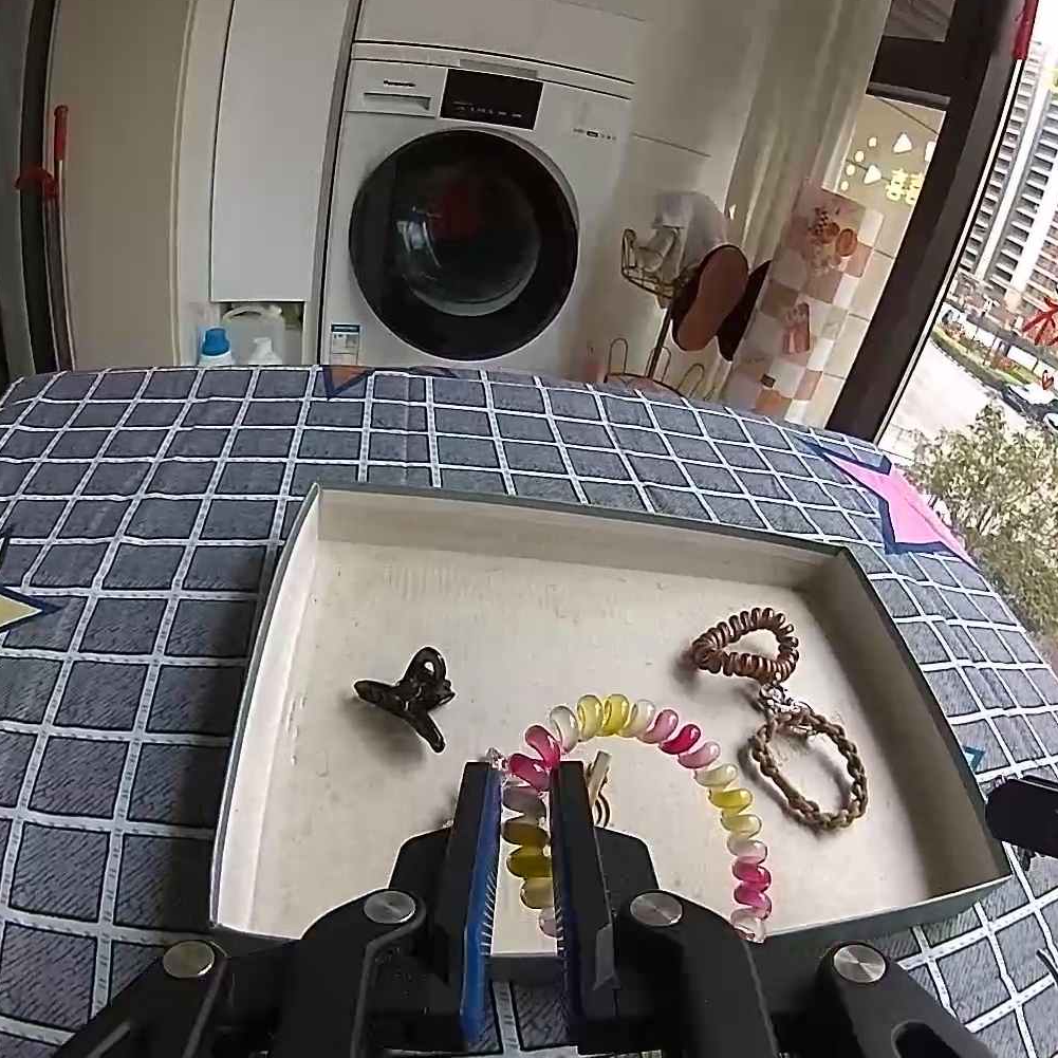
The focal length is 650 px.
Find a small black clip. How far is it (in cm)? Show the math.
Pixel: (422, 690)
Edge pixels: (398, 716), (442, 655)
Apparent size = sqrt((442 - 398)^2 + (716 - 655)^2) = 75 px
True size: about 2.7 cm
Depth = focal length * true size / apparent size = 650 * 2.7 / 75 = 23.4 cm
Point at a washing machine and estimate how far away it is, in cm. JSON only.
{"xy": [475, 174], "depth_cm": 104.7}
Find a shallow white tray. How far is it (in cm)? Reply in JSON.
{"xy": [545, 604], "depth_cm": 30.5}
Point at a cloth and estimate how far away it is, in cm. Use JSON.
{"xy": [93, 728], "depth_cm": 21.2}
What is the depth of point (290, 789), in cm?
21.4
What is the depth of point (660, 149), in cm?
117.5
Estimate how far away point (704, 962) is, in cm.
6.4
